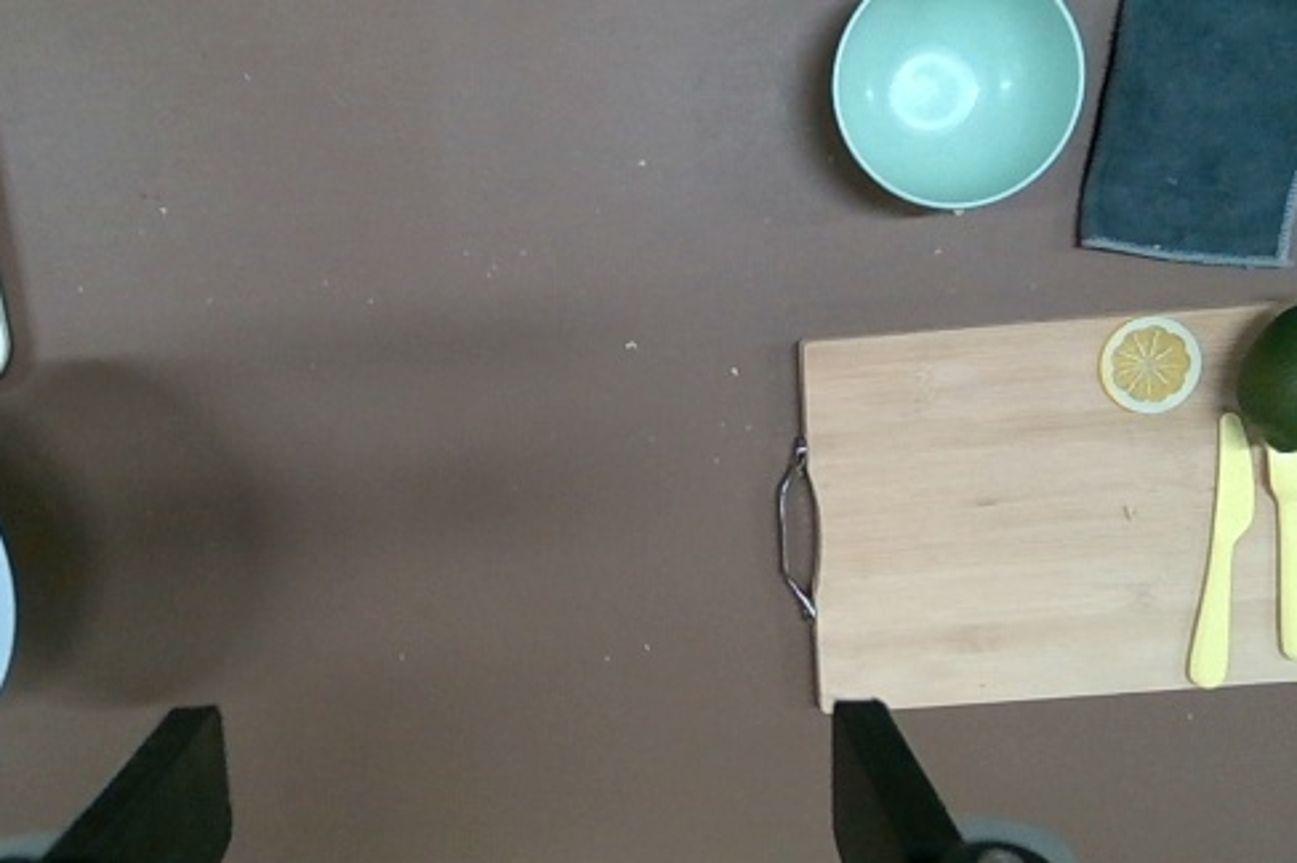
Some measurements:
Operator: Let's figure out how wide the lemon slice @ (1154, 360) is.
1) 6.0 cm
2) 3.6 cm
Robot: 1
